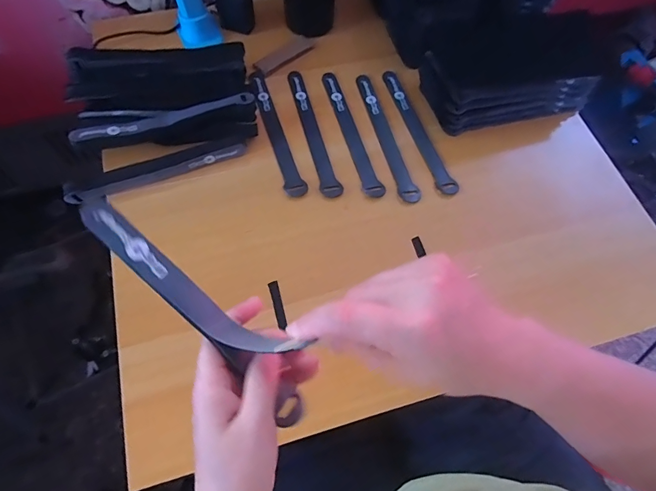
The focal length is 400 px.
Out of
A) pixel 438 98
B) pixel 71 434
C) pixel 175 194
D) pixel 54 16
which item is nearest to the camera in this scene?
pixel 175 194

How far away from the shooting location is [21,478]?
0.742 metres

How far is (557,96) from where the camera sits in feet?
1.678

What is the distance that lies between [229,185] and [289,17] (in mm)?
299

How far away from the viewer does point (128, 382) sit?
1.218 ft

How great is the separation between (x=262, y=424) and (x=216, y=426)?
0.088ft

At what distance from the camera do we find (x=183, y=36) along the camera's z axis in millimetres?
586

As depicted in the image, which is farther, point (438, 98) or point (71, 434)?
point (71, 434)

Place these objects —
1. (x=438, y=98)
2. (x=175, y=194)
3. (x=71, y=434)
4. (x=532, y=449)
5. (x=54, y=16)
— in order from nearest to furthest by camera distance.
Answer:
(x=532, y=449), (x=175, y=194), (x=438, y=98), (x=54, y=16), (x=71, y=434)

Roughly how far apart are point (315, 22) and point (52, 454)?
90.0 centimetres

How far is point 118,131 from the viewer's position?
45.2 cm

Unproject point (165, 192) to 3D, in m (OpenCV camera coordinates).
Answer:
(-0.181, -0.059, 0.442)

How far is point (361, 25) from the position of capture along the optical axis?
2.007 ft

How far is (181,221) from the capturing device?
43.3 centimetres

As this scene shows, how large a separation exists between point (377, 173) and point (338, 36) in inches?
10.40

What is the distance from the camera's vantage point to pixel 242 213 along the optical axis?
0.447 m

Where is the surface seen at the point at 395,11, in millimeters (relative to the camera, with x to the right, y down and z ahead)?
(94, -324, 551)

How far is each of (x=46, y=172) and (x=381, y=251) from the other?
869 millimetres

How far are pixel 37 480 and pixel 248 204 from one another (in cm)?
72.4

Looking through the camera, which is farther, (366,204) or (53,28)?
(53,28)

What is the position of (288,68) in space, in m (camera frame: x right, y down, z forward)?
(-0.056, -0.249, 0.560)

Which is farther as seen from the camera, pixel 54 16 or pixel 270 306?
pixel 54 16

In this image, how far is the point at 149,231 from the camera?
41.6cm
